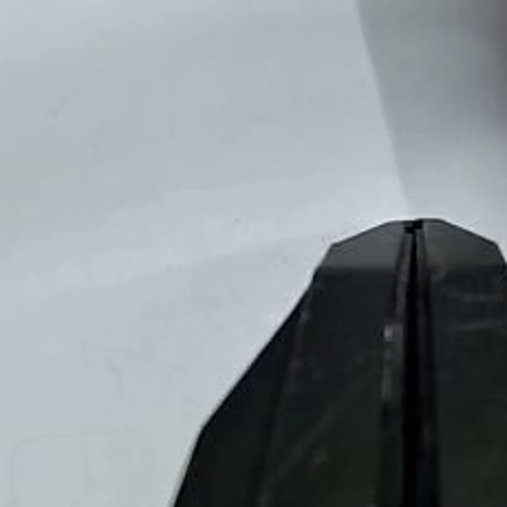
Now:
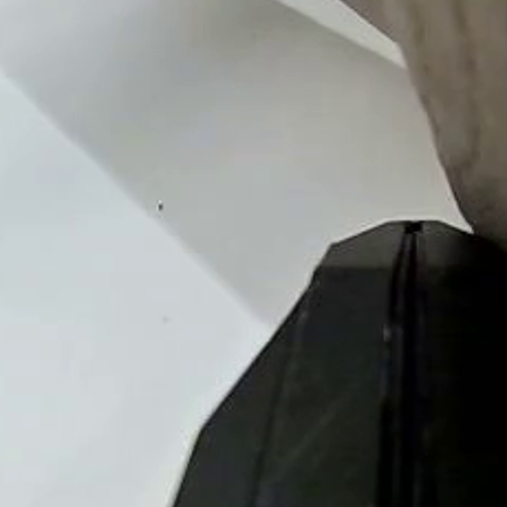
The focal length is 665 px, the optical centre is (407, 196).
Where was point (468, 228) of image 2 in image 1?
on the gripper
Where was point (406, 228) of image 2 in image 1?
on the gripper
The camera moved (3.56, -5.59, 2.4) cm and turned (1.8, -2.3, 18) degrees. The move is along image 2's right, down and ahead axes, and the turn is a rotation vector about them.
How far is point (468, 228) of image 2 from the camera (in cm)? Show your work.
Match in image 1: it moves with the camera, so can't triangulate
Depth by eye ≈ 8.3 cm
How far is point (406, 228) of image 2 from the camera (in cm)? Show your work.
Match in image 1: it moves with the camera, so can't triangulate
Depth by eye ≈ 8.6 cm
